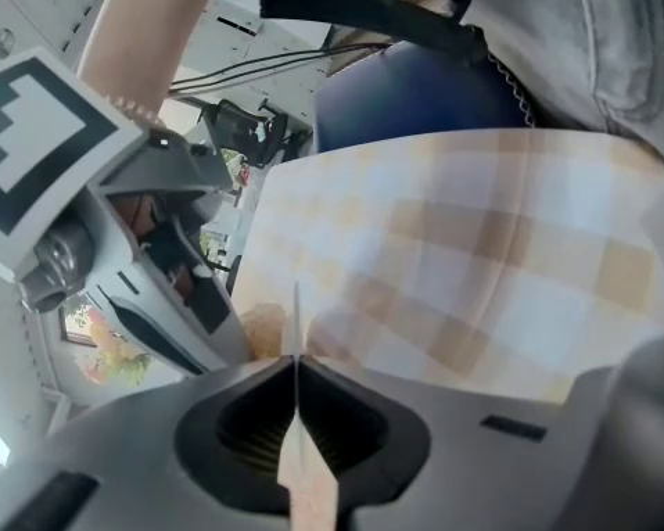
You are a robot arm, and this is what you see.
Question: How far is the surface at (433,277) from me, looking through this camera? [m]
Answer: 0.148 m.

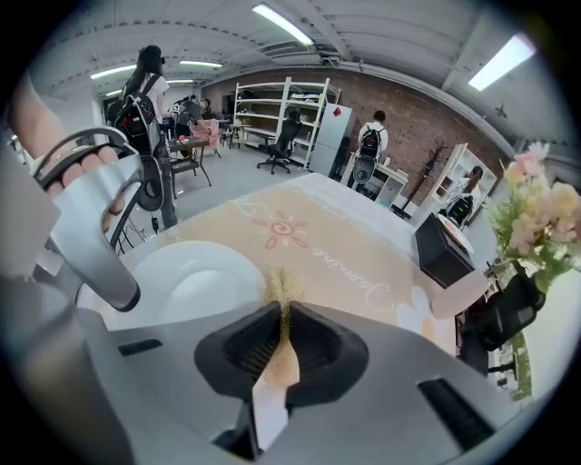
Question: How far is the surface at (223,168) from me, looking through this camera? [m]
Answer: 2.238 m.

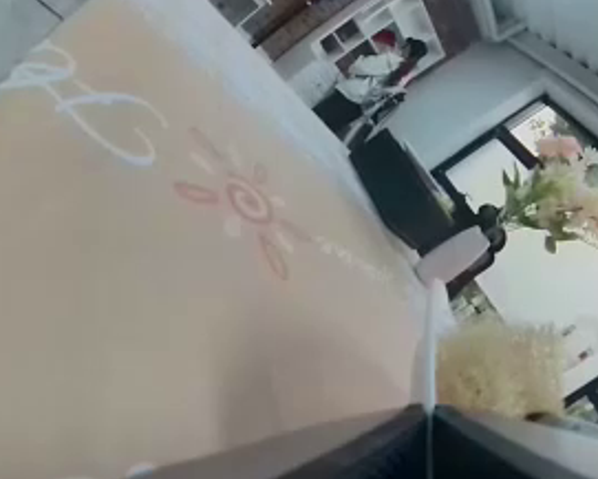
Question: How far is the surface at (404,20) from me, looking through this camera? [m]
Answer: 2.777 m.

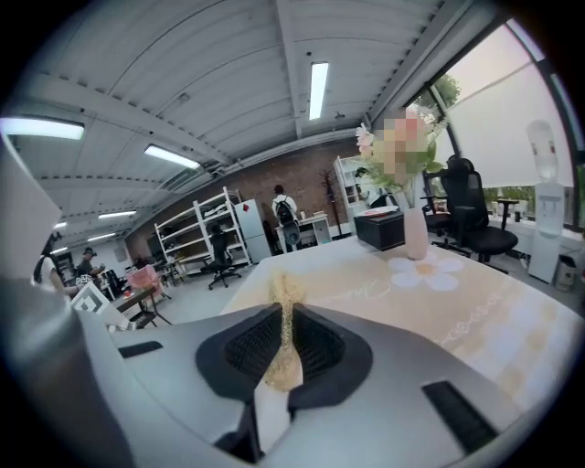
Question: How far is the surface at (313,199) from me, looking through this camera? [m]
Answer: 3.158 m.

